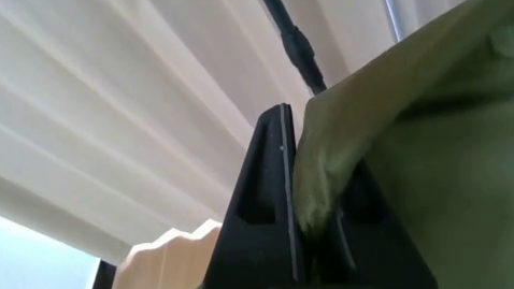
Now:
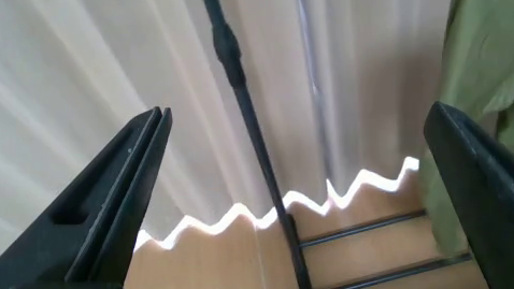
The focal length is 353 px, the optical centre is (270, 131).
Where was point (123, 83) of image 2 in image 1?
[209, 82]
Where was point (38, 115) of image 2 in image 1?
[143, 117]
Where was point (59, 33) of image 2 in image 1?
[149, 44]
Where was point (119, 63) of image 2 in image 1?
[203, 65]
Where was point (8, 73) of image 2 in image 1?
[114, 85]
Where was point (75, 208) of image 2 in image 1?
on the gripper
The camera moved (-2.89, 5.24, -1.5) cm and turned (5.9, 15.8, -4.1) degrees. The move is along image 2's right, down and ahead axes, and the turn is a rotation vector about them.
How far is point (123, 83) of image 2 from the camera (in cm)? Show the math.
Same point in image 1: (209, 82)
Lens distortion: small
Corrected for the turn = (209, 82) rotated by (-5.9, -15.8, 4.1) degrees = (105, 108)
Disparity in y = 108 - 83 = 25 px
Pixels from centre = 108 - 131 = -23 px
Depth = (focal length × move down - pixels from centre × move ahead) / disparity = (353 × 5.24 - (-23) × (-1.5)) / 25 = (1849.72 - 34.5) / 25 = 1815.22 / 25 = 72.6 cm
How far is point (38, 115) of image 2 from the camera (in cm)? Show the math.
Same point in image 1: (143, 117)
Lens distortion: small
Corrected for the turn = (143, 117) rotated by (-5.9, -15.8, 4.1) degrees = (18, 140)
Disparity in y = 140 - 115 = 25 px
Pixels from centre = 140 - 131 = 9 px
Depth = (focal length × move down - pixels from centre × move ahead) / disparity = (353 × 5.24 - 9 × (-1.5)) / 25 = (1849.72 - (-13.5)) / 25 = 1863.22 / 25 = 74.5 cm
